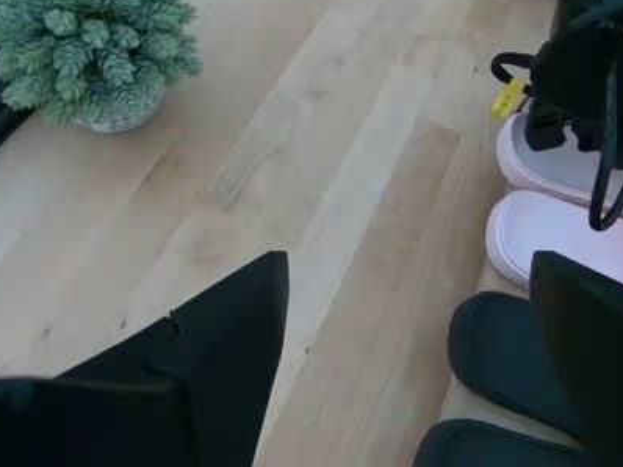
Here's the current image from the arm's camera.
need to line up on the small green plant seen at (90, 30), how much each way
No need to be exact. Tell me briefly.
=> Roughly 197 millimetres to the left and 41 millimetres up.
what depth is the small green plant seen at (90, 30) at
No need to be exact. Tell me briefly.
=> 334 millimetres or so.
